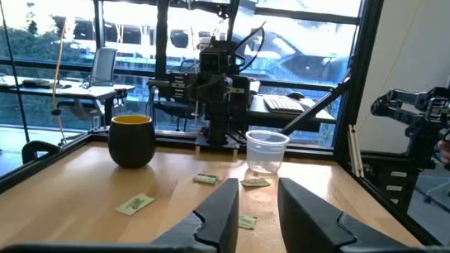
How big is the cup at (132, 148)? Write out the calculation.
True size ≈ 12.5 cm
Edges: (132, 115), (132, 168)
Size in the image = 168 - 115 = 53 px
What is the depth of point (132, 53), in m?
3.256
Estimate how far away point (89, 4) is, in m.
3.053
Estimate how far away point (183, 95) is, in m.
0.609
